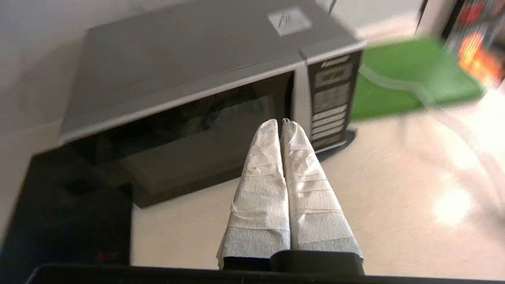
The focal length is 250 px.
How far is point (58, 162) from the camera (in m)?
0.71
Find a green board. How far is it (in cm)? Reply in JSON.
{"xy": [414, 60], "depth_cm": 71.5}
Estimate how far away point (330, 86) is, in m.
0.43
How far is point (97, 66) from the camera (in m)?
0.46
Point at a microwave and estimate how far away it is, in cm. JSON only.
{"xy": [197, 69], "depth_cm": 40.1}
